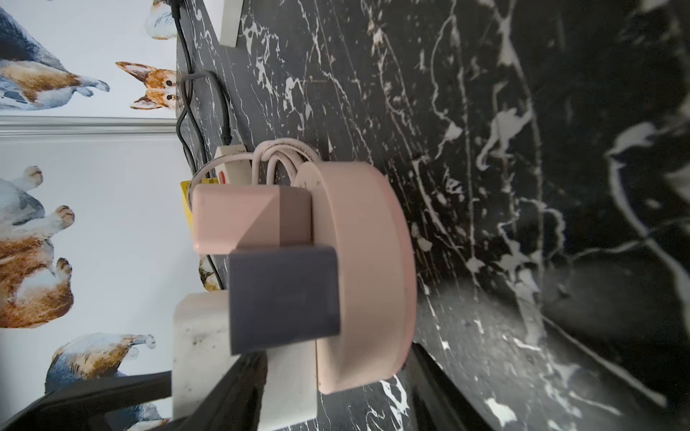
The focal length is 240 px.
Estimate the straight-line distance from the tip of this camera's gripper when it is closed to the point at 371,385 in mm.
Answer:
108

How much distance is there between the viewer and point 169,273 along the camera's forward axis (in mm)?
619

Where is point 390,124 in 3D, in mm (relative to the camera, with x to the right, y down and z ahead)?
(28, -45, 123)

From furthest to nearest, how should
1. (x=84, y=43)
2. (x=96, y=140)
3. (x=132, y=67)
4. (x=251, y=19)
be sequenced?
1. (x=96, y=140)
2. (x=132, y=67)
3. (x=84, y=43)
4. (x=251, y=19)

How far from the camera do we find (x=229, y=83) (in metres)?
0.294

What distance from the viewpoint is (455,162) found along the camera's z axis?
0.100m

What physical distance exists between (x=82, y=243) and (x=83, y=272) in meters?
0.060

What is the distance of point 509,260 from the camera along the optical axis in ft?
0.301

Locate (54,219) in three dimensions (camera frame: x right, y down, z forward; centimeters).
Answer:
(-62.4, 0.2, 53.5)

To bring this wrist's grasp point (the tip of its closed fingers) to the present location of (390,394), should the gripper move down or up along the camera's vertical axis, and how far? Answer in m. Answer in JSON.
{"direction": "down", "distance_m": 0.060}

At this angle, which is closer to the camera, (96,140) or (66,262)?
(66,262)

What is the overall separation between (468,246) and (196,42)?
0.469 meters

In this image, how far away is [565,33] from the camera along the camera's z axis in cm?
7.0

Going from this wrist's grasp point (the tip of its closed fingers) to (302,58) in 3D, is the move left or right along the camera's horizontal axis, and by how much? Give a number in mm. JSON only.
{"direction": "left", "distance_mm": 24}

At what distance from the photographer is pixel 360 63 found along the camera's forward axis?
0.428 ft

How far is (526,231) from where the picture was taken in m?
0.086

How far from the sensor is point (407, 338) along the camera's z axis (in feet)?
0.248

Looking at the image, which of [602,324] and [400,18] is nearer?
[602,324]

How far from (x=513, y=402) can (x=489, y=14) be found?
0.458 ft

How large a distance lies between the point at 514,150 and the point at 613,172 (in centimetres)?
2.5

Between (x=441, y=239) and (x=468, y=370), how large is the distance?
2.34 inches

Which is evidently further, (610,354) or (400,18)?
(400,18)

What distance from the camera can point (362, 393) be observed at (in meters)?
0.189

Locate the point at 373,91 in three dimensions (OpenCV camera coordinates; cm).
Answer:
(2.0, -6.3, 12.7)

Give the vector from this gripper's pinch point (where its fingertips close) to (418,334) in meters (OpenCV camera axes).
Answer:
(0.045, 0.010, 0.039)

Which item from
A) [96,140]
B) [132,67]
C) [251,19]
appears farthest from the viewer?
[96,140]

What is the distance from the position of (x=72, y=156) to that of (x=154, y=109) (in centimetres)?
20.6
